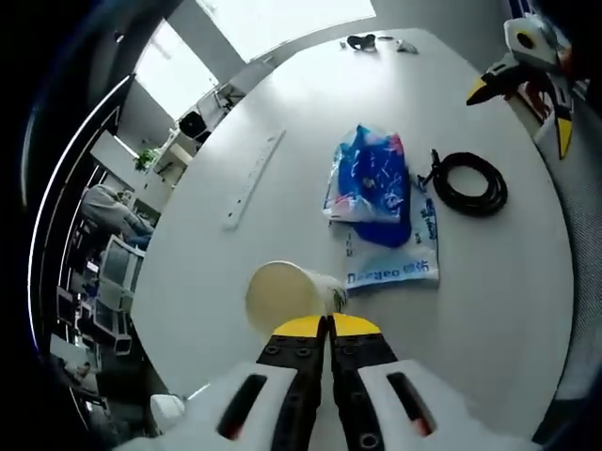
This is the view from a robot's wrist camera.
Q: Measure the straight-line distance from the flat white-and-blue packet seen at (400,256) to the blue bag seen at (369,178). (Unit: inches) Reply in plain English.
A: The flat white-and-blue packet seen at (400,256) and the blue bag seen at (369,178) sit about 4.1 inches from each other.
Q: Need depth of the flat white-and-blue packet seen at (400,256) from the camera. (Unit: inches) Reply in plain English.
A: Looking through the camera, the flat white-and-blue packet seen at (400,256) is about 8.2 inches away.
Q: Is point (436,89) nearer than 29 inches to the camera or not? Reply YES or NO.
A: YES
